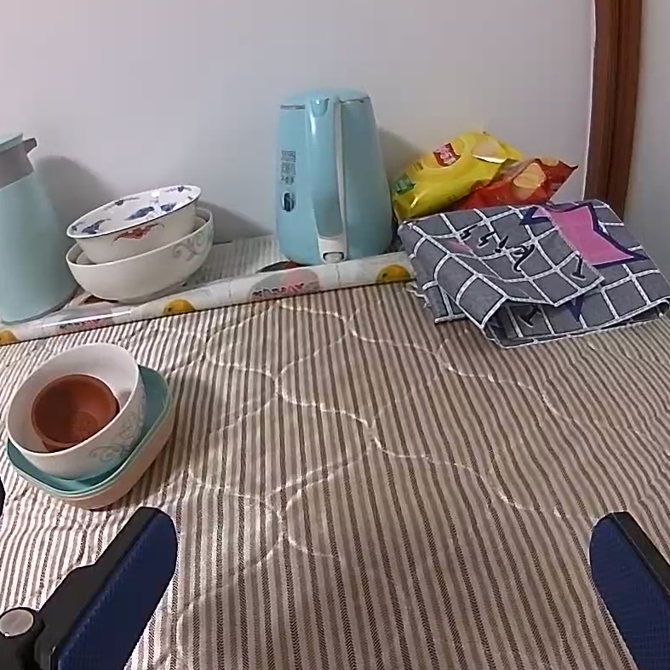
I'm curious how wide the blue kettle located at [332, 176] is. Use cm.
12.9 centimeters.
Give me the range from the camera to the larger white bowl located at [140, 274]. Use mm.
532 millimeters.
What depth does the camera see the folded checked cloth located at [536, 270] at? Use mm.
538 millimeters.
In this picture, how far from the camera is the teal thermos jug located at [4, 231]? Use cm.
51.1 centimeters.
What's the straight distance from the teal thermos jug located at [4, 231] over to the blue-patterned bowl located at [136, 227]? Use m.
0.200 meters.
